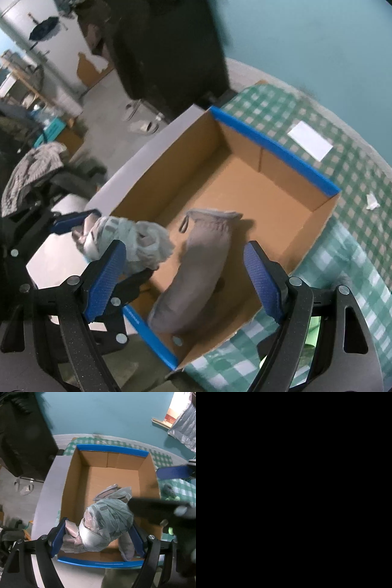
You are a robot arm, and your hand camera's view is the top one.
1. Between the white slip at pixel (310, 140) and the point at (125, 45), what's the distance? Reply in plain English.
893 millimeters
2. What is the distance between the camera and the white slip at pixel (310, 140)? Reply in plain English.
The depth is 670 millimeters.
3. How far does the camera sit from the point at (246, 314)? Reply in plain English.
Estimated at 184 millimeters.
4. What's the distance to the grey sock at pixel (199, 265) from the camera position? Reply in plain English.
It's 226 millimeters away.
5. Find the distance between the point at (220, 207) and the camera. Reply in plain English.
327 millimeters.
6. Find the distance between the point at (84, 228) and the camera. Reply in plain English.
It's 153 millimeters away.
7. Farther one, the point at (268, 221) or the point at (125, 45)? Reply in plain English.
The point at (125, 45), by depth.
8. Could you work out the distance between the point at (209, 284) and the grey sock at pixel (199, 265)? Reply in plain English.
I'd say 34 millimeters.
